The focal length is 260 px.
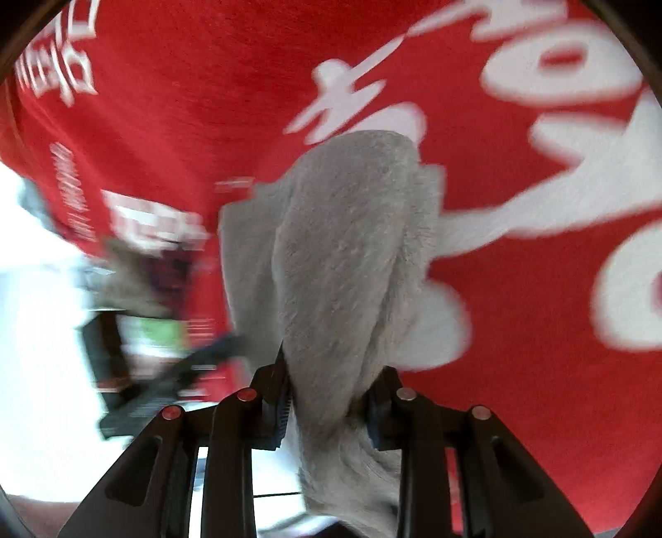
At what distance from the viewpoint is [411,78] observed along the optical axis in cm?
14.0

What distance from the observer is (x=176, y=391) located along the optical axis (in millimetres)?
156

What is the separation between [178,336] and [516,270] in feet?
3.113

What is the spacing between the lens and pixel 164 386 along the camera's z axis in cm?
14.9

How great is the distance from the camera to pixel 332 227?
0.335 feet

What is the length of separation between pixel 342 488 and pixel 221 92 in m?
0.344

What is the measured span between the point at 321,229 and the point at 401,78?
0.512 ft

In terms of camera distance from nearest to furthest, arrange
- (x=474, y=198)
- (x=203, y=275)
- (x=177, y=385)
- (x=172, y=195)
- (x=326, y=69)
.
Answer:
(x=474, y=198)
(x=177, y=385)
(x=326, y=69)
(x=172, y=195)
(x=203, y=275)

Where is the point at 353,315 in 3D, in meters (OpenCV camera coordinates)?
(0.010, 0.013, 0.093)

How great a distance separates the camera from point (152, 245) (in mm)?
618

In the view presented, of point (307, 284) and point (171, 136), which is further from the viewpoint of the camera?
point (171, 136)

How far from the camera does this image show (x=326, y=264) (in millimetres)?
100

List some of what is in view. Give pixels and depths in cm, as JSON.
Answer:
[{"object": "grey garment", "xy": [344, 248], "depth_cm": 9.8}, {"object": "red cloth", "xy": [186, 83], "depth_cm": 17.7}]

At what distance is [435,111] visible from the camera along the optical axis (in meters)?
0.127

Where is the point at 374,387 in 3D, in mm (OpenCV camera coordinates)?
(18, 40, 89)

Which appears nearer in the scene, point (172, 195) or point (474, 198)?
point (474, 198)

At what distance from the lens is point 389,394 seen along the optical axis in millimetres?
83

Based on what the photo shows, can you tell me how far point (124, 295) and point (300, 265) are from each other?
2.820 feet
